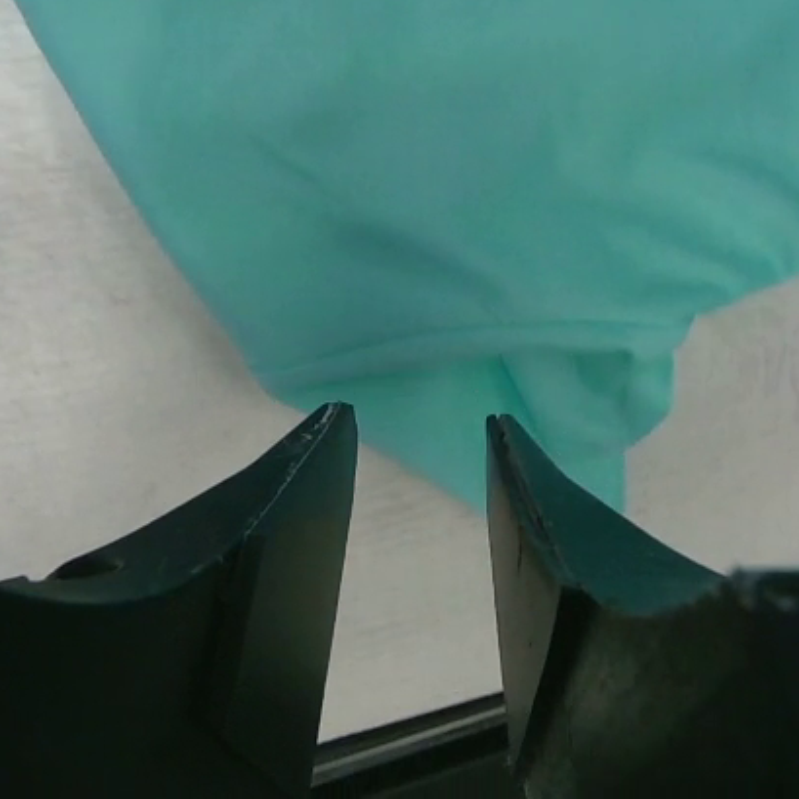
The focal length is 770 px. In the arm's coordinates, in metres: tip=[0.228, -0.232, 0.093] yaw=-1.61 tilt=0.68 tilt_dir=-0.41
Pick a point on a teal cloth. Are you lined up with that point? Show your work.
Teal cloth: pixel (458, 126)
Going straight down, the gripper lands at: (361, 343)
Gap right in the picture ≈ 0.029 m
Gap up in the picture ≈ 0.057 m
Picture right, in the arm's axes = (cos(yaw), sin(yaw)) = (cos(-1.61), sin(-1.61)) = (-0.039, -0.999)
Picture up, in the arm's axes = (-sin(yaw), cos(yaw)) = (0.999, -0.039)
Move = gap right × picture right + gap up × picture up = 0.029 × (-0.039, -0.999) + 0.057 × (0.999, -0.039) = (0.056, -0.031) m
Target = tip + move = (0.228, -0.232) + (0.056, -0.031) = (0.284, -0.263) m
Length of the move = √(0.056² + (-0.031)²) = 0.064 m
Lined up (within 0.02 m)? 0.064 ≥ 0.02, so no
